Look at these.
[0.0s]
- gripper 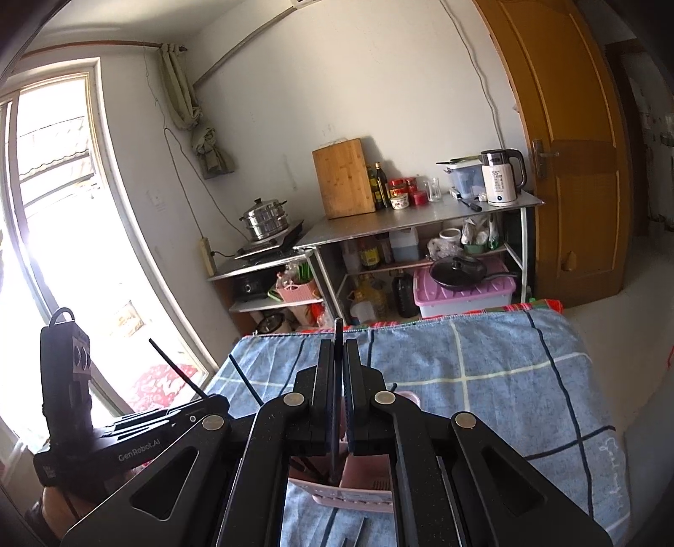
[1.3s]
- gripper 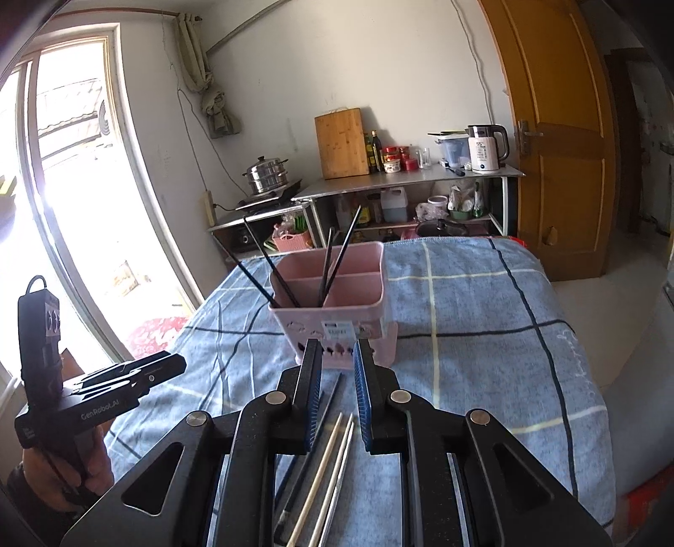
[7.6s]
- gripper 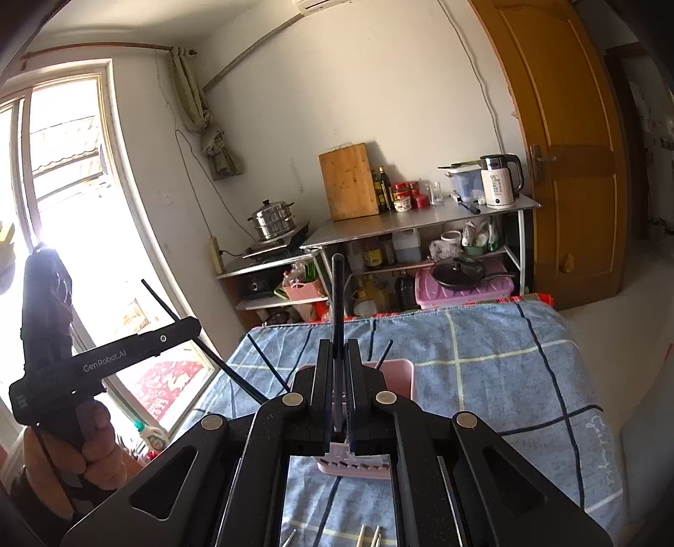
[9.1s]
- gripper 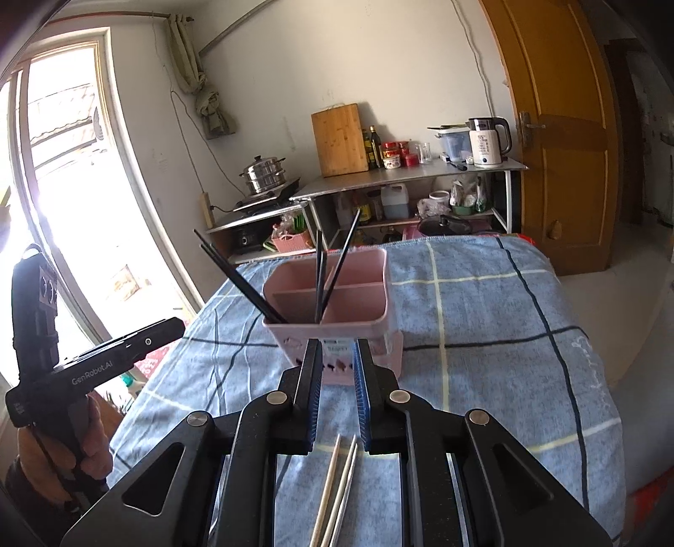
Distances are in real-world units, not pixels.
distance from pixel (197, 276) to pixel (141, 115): 1092 millimetres
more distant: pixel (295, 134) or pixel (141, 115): pixel (295, 134)
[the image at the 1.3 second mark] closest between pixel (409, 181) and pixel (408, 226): pixel (409, 181)
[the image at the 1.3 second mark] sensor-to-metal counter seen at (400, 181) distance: 1168 millimetres
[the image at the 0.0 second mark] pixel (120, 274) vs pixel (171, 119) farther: pixel (120, 274)
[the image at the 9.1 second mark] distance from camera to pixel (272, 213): 1326 millimetres
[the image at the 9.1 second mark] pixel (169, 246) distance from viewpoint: 1294 millimetres
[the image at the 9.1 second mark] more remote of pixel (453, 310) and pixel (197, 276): pixel (197, 276)
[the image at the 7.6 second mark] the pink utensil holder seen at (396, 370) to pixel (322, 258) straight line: 1073 millimetres
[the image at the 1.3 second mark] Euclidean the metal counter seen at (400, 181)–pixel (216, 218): 1198 millimetres
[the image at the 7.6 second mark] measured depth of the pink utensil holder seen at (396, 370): 287 millimetres
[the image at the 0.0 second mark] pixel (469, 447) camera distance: 53 millimetres
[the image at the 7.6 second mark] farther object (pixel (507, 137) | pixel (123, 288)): pixel (123, 288)
